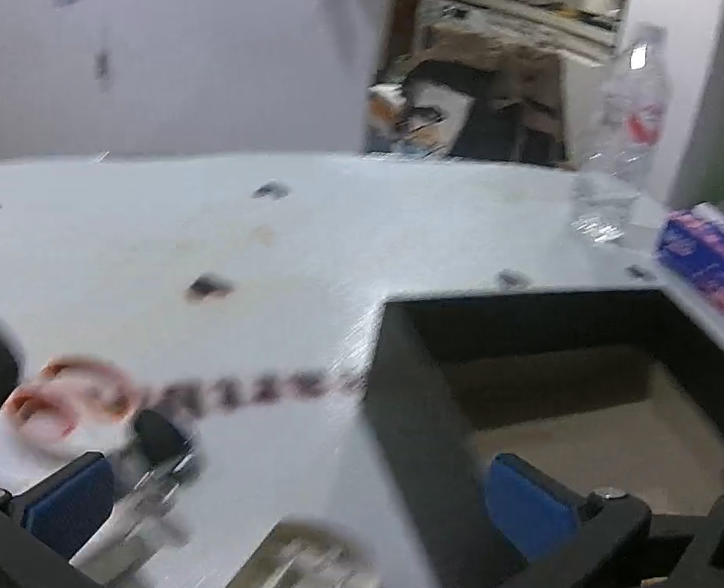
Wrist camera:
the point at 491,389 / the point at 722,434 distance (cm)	14
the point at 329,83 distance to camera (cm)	122
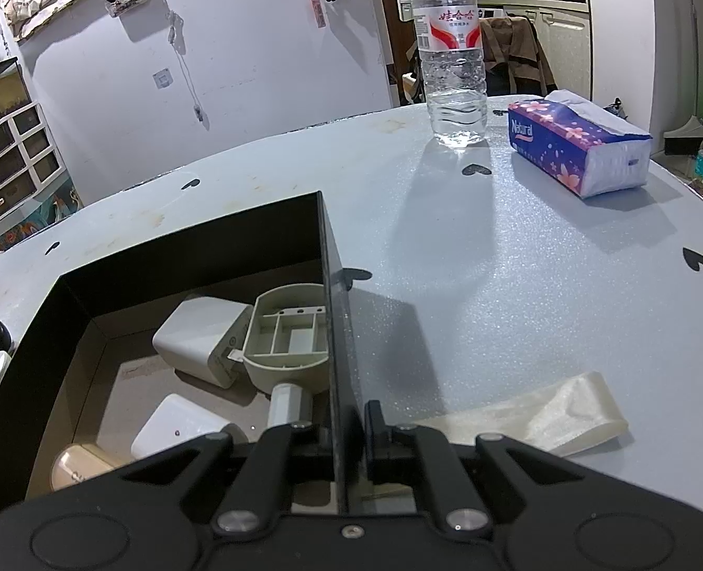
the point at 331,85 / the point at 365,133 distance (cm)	74
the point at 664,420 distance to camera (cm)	13
